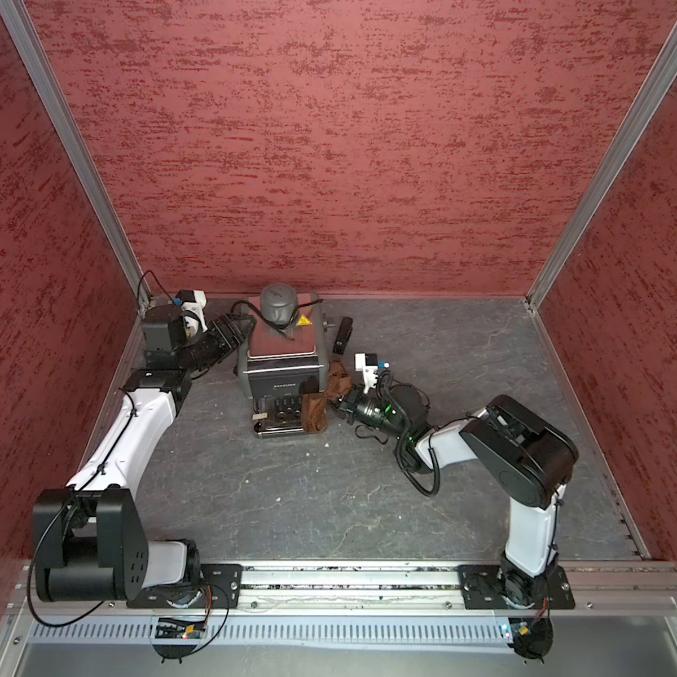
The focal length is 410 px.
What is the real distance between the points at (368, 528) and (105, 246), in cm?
94.2
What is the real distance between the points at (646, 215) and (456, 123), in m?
0.443
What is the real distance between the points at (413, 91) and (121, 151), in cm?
65.0
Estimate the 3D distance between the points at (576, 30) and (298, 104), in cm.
52.8
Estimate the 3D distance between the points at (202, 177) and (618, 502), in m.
1.200
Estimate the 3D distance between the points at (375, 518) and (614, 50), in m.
1.020
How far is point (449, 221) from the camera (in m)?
1.059
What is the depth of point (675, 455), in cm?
77.9
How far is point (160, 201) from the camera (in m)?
1.022
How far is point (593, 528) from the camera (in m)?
0.828
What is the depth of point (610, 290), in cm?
95.6
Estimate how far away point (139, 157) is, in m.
0.935
